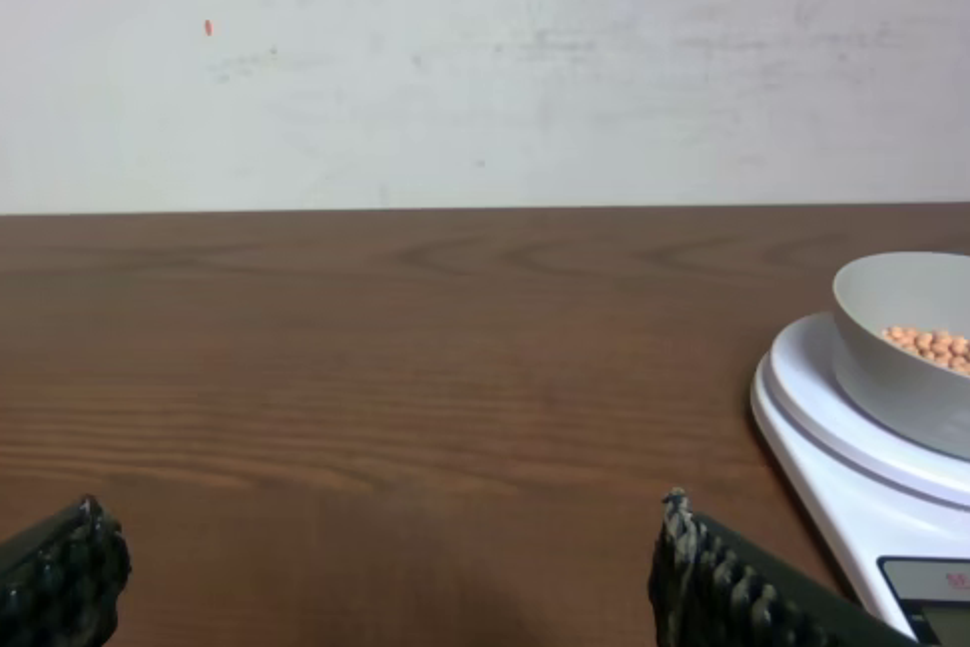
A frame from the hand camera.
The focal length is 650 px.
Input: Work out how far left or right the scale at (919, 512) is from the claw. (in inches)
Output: 8.5 in to the right
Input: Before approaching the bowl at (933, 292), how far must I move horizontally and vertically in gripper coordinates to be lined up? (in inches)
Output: 10.9 in to the right, 2.4 in down
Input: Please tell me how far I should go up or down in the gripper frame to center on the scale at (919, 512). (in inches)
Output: 4.6 in down
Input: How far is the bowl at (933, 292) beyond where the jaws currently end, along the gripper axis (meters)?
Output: approx. 0.231 m
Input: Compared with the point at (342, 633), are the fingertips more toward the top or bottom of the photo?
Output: top
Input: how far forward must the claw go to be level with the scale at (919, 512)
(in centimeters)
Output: approx. 13.1 cm
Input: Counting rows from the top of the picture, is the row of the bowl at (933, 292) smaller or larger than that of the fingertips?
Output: smaller
